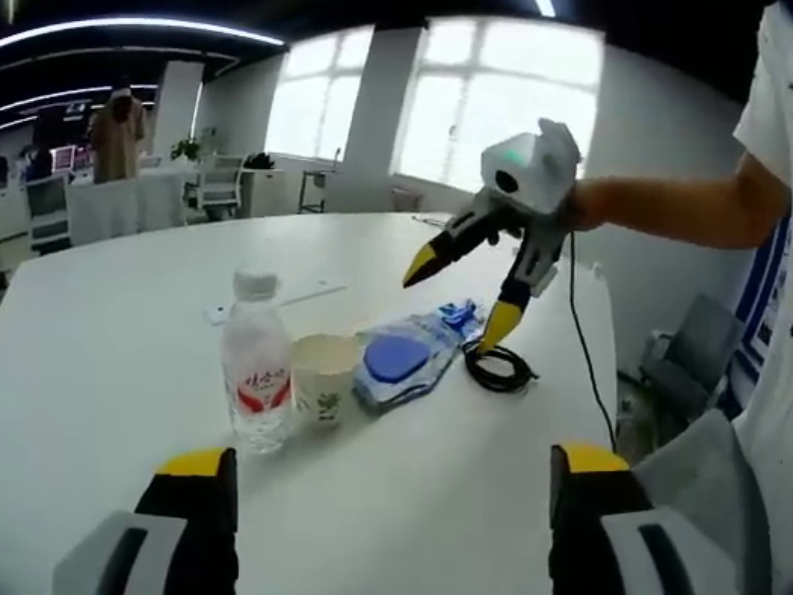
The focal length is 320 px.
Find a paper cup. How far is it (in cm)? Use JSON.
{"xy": [327, 360], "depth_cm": 29.4}
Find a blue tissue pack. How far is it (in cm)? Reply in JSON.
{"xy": [410, 352], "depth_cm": 45.5}
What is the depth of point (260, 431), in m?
0.248
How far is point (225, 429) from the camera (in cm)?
27.5
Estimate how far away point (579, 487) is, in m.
0.072
